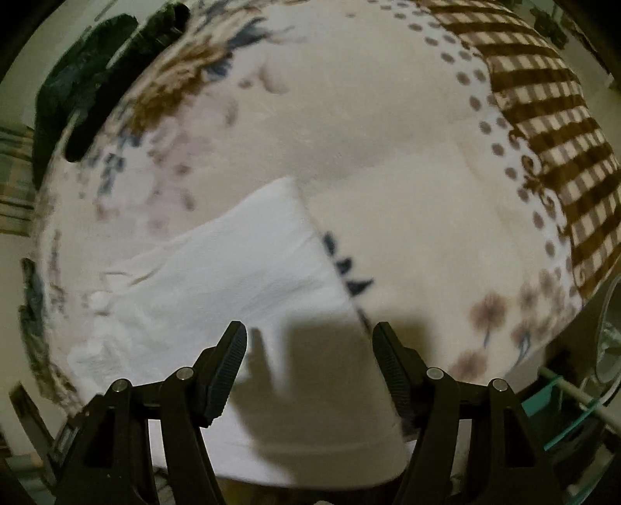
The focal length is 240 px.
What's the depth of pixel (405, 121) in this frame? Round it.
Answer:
Roughly 14 cm from the viewpoint.
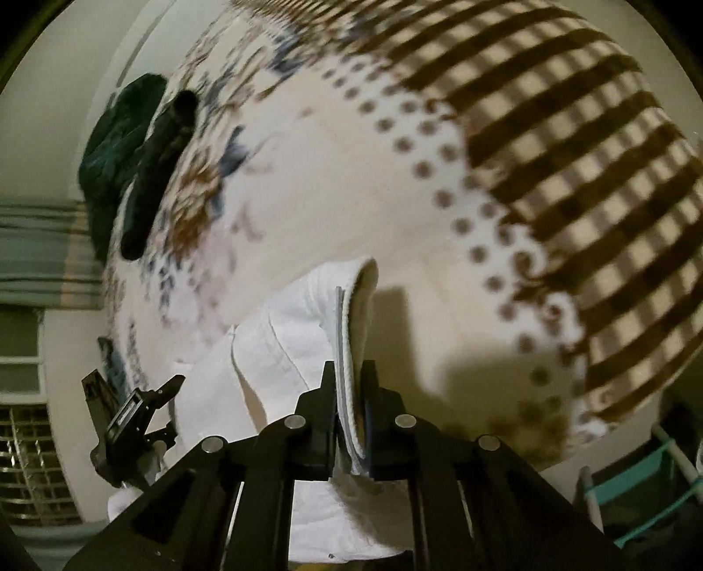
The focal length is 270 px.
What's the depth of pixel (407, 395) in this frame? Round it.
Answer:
Roughly 19 cm from the viewpoint.
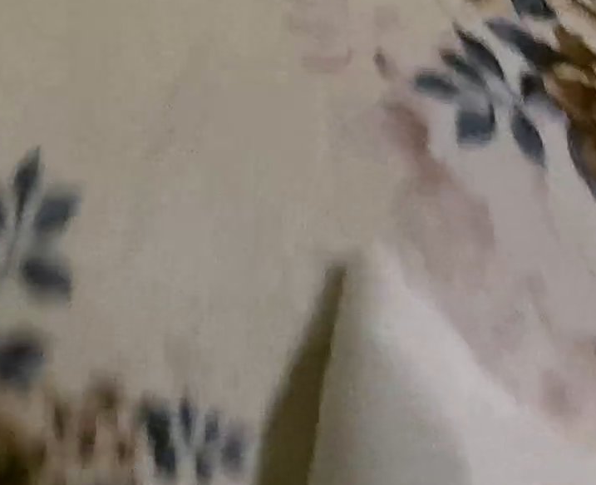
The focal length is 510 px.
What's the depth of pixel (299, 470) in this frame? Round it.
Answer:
Roughly 17 cm from the viewpoint.
